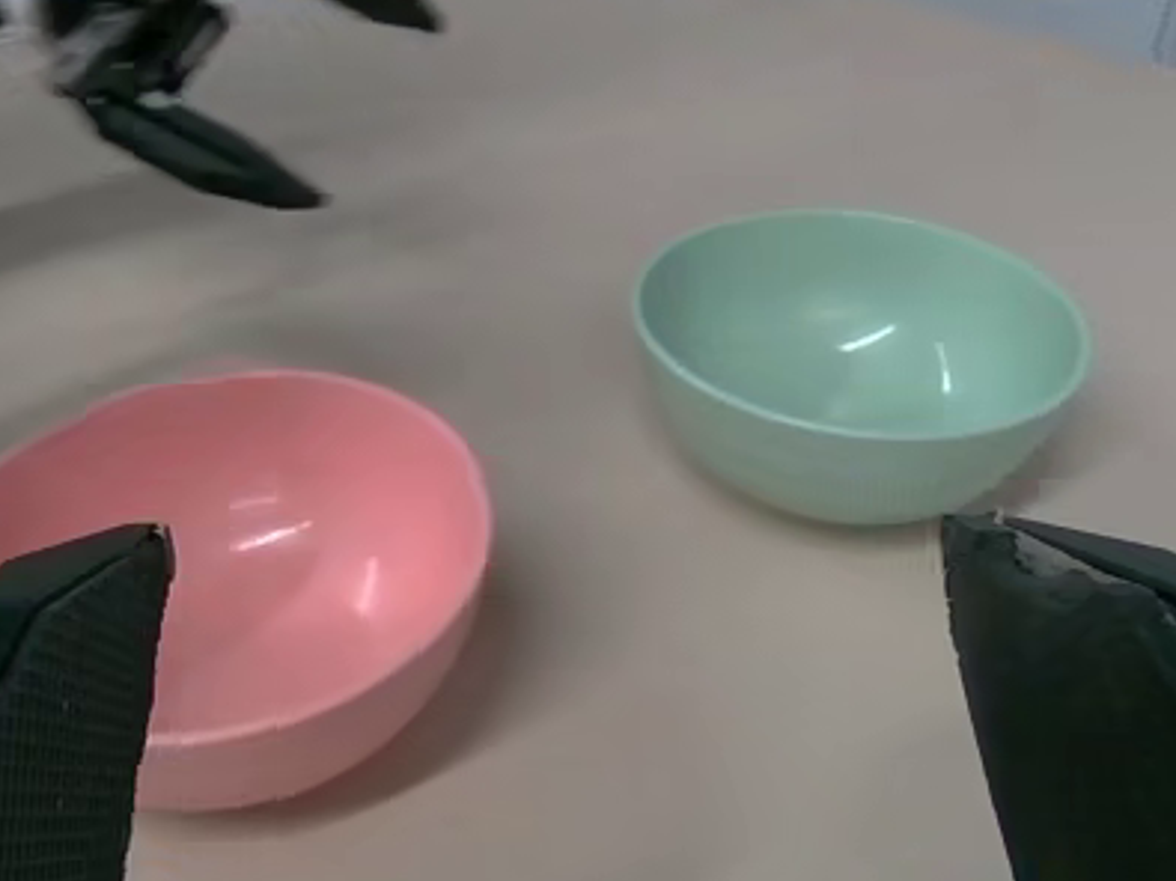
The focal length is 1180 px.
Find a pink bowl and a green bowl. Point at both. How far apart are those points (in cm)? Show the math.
Pink bowl: at (320, 498), depth ~ 33.8 cm
Green bowl: at (861, 370), depth ~ 39.6 cm
Difference across the image ~ 18.1 cm
Depth difference = 39.6 - 33.8 = 5.8 cm
Straight-line distance = sqrt(difference across the image**2 + depth difference**2) = sqrt(18.1**2 + 5.8**2) = 19.0 cm
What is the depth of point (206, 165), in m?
0.36
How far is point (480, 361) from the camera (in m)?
0.41
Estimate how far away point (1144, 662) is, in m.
0.07
